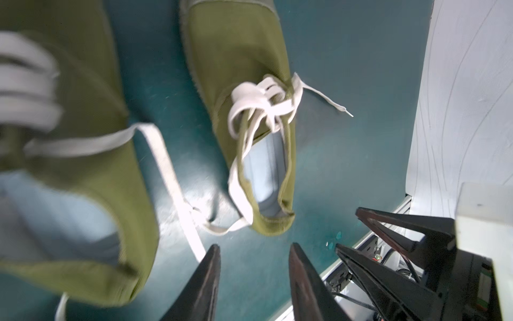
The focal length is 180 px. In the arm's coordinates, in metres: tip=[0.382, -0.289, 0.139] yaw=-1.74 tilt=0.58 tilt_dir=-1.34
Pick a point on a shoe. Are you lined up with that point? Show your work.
Shoe: pixel (232, 36)
Where the gripper would land: (195, 178)
Offset right in the picture ≈ 0.028 m
Offset up in the picture ≈ 0.125 m
Picture right, in the arm's axes = (cos(yaw), sin(yaw)) = (cos(-1.74), sin(-1.74)) = (-0.168, -0.986)
Picture up, in the arm's axes = (-sin(yaw), cos(yaw)) = (0.986, -0.168)
Move = offset right × picture right + offset up × picture up = 0.028 × (-0.168, -0.986) + 0.125 × (0.986, -0.168) = (0.119, -0.049) m
Target = tip + move = (0.382, -0.289) + (0.119, -0.049) = (0.501, -0.338) m
Length of the move = √(0.119² + (-0.049)²) = 0.129 m
Lined up (within 0.02 m)? 0.129 ≥ 0.02, so no
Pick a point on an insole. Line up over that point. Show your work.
Insole: pixel (264, 161)
Where the gripper would land: (195, 178)
Offset right in the picture ≈ 0.088 m
Offset up in the picture ≈ 0.007 m
Picture right, in the arm's axes = (cos(yaw), sin(yaw)) = (cos(-1.74), sin(-1.74)) = (-0.168, -0.986)
Picture up, in the arm's axes = (-sin(yaw), cos(yaw)) = (0.986, -0.168)
Move = offset right × picture right + offset up × picture up = 0.088 × (-0.168, -0.986) + 0.007 × (0.986, -0.168) = (-0.008, -0.088) m
Target = tip + move = (0.382, -0.289) + (-0.008, -0.088) = (0.374, -0.377) m
Length of the move = √((-0.008)² + (-0.088)²) = 0.088 m
Lined up to begin with (within 0.02 m)? 0.088 ≥ 0.02, so no
